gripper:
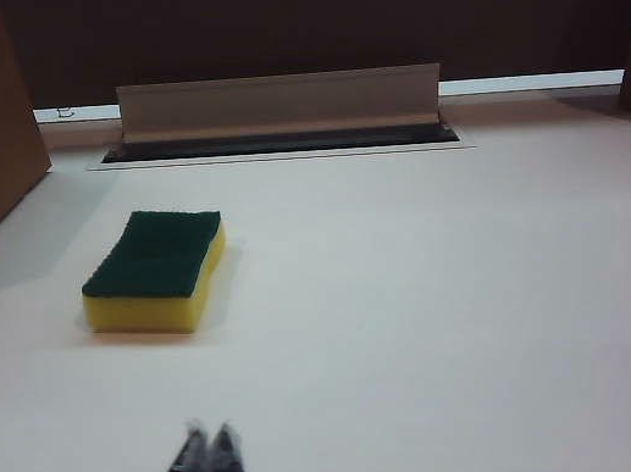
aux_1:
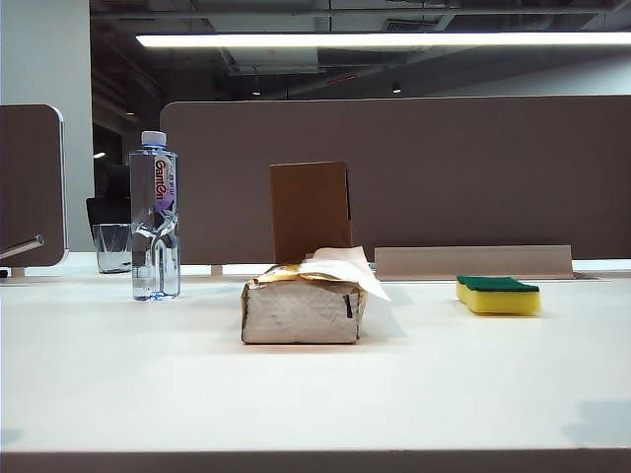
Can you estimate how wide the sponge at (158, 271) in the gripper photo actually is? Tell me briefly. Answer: 3.1 inches wide.
